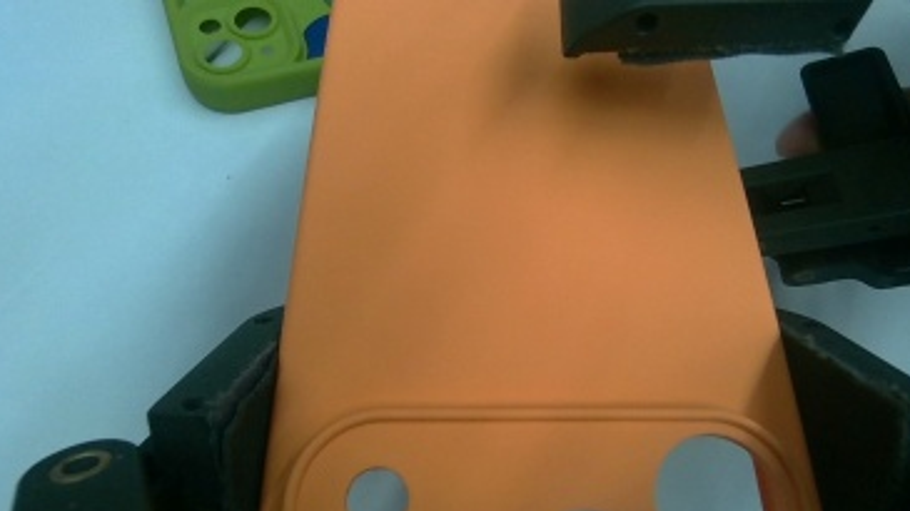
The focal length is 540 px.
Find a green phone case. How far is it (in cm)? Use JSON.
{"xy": [248, 43], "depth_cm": 18.5}
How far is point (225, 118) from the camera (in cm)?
18.7
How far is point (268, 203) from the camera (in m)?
0.18
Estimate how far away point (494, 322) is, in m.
0.08
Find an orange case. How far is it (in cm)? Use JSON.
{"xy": [532, 332], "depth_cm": 7.7}
